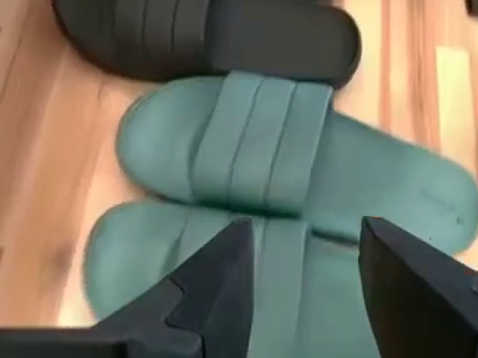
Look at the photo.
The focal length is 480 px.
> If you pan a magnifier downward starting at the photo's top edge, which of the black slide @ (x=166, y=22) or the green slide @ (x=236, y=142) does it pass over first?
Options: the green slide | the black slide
the black slide
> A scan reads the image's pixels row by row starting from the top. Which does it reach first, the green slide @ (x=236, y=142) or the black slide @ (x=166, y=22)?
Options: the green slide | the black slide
the black slide
